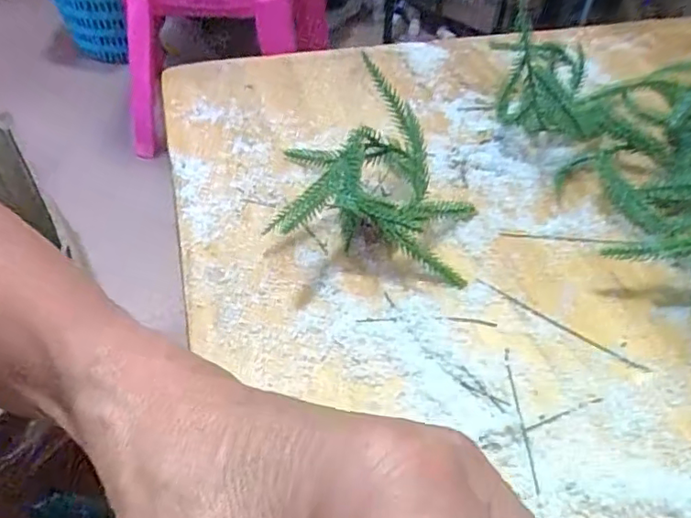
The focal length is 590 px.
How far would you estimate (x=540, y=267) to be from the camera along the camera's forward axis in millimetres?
337

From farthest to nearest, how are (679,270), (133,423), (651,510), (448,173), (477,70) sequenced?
(477,70) → (448,173) → (679,270) → (651,510) → (133,423)

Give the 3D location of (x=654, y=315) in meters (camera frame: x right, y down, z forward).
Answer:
(0.167, 0.030, 0.316)

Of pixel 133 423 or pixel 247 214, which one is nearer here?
pixel 133 423

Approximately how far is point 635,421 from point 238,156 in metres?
0.283

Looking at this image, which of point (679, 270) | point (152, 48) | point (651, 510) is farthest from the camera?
point (152, 48)

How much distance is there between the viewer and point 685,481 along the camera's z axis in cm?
24.7

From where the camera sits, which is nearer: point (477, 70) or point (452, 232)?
point (452, 232)

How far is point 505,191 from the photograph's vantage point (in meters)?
0.381

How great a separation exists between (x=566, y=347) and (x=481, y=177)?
0.139m

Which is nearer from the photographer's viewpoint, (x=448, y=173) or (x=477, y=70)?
(x=448, y=173)

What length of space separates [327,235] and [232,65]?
8.46 inches

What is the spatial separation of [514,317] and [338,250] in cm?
10.4

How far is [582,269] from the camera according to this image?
0.336 meters

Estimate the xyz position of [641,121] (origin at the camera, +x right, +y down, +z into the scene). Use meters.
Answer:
(0.211, -0.098, 0.418)

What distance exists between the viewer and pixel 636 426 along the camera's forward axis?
0.266m

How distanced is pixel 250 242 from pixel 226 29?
1.092m

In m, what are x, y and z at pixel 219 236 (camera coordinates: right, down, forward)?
(-0.075, -0.013, 0.347)

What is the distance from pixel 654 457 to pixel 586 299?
0.092m

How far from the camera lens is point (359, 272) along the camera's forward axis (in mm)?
329

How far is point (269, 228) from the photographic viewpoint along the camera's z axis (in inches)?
13.42

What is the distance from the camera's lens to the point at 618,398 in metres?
0.278

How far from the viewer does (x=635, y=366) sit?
0.293m
